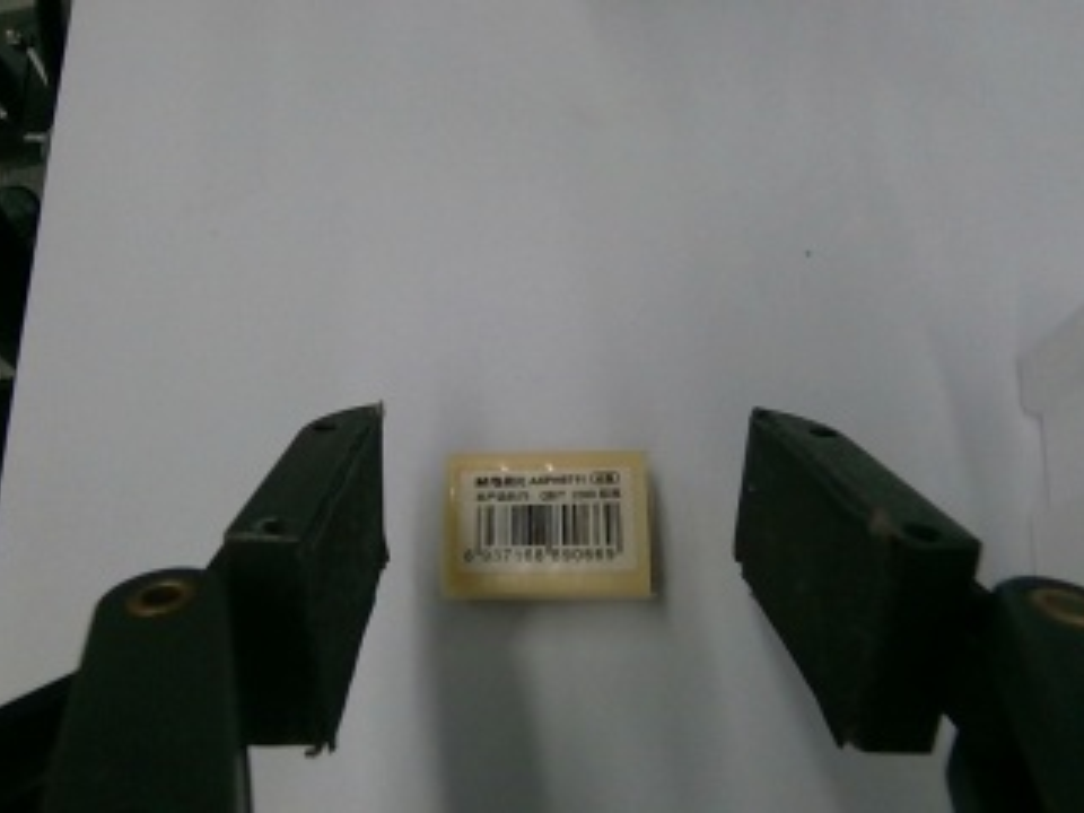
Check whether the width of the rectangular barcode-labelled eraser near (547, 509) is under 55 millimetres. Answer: Yes
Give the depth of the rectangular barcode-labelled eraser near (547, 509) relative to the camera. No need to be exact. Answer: Roughly 116 millimetres
